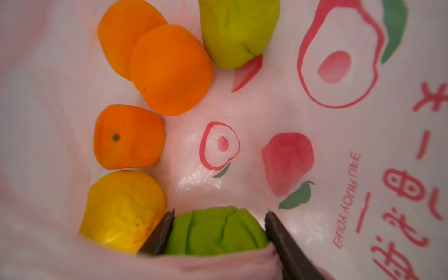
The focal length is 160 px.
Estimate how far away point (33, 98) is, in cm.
31.4
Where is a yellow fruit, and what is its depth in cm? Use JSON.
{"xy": [126, 203], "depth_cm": 13.9}
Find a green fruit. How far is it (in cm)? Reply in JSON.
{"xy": [238, 23], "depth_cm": 11.8}
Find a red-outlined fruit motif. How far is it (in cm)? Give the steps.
Pixel: (220, 146)
Endpoints: (205, 167), (230, 127)
Size in pixels = √((230 - 205)² + (167 - 127)²) = 47 px
Real size ≈ 4.9 cm
Depth = focal length × real size / size in pixels = 160 × 4.9 / 47 = 16.7 cm
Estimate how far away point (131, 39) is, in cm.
14.5
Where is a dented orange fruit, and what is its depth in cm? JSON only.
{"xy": [129, 131], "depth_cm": 15.8}
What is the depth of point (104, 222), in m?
0.132
